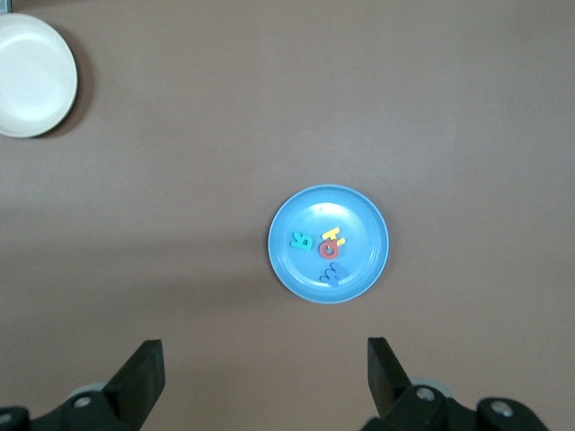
<question>Need depth of the cream plate at (36,81) from the camera. No need to be exact.</question>
<answer>Roughly 23 in.</answer>
<question>Camera distance of the blue plate at (363,268)? No need to be exact.</question>
<answer>Roughly 23 in.</answer>
<question>Where along the depth axis is pixel (521,383), counting from the camera? No need to be exact.</question>
<answer>Roughly 24 in.</answer>
<question>Tell me how far into the scene pixel (141,385) sits, measured from the camera. No need to be exact.</question>
<answer>Roughly 5 in.</answer>
<question>How far off is pixel (223,383) from whoever took this picture? No need to be exact.</question>
<answer>Roughly 25 in.</answer>
<question>How far into the scene is pixel (16,229), counting from the camera? No need to be exact.</question>
<answer>Roughly 24 in.</answer>
<question>What's the distance from my viewpoint to pixel (83,108)? No need to be exact.</question>
<answer>Roughly 23 in.</answer>
<question>What distance is pixel (168,329) from the camera at? No need to be exact.</question>
<answer>Roughly 24 in.</answer>
